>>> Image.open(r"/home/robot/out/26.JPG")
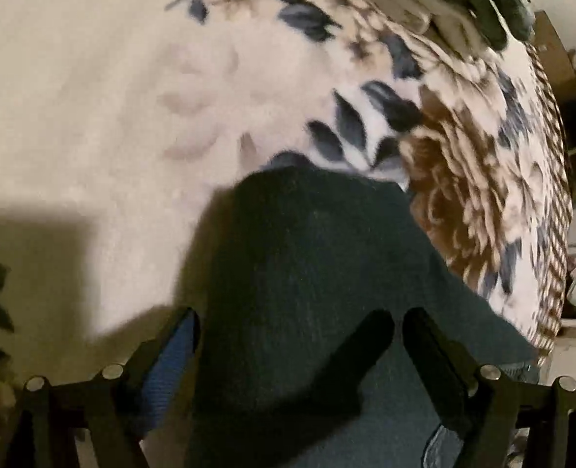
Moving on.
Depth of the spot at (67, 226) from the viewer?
10.0cm or so.
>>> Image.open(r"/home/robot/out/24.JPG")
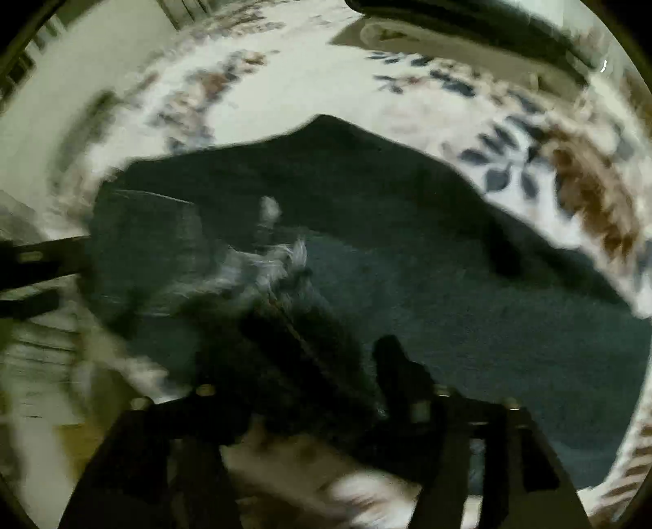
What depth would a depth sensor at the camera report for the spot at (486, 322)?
I'd say 13.0cm.
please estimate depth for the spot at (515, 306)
Looks like 12.8cm.
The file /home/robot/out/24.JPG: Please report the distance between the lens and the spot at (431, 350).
About 13.1cm from the camera.
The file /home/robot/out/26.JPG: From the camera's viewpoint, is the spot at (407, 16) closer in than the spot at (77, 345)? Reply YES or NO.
NO
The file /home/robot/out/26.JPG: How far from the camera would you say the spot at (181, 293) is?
Looks like 12.1cm.
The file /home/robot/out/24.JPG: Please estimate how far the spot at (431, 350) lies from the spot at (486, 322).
They're about 4.1cm apart.
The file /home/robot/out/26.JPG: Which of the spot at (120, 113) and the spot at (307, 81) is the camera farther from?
The spot at (307, 81) sits farther back.
